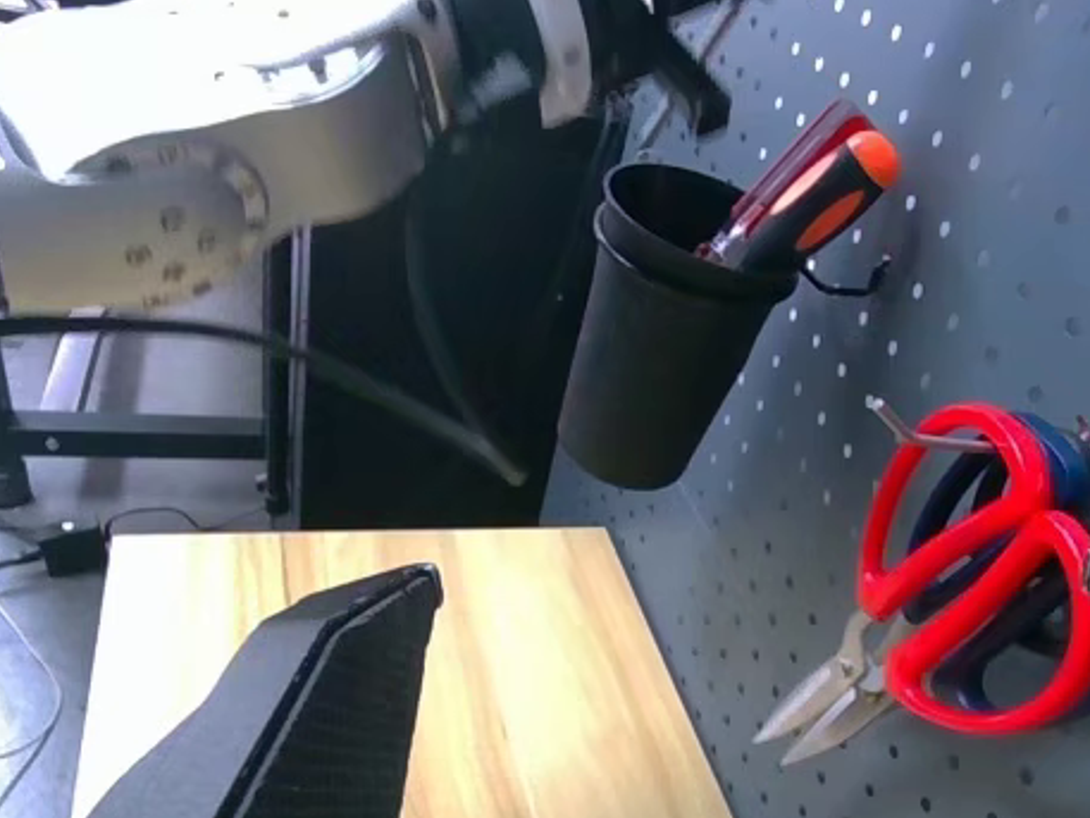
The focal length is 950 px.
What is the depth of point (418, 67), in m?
0.25
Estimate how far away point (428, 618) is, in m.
0.10
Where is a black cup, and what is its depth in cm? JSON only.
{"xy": [673, 320], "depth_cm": 34.4}
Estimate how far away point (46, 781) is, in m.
1.10
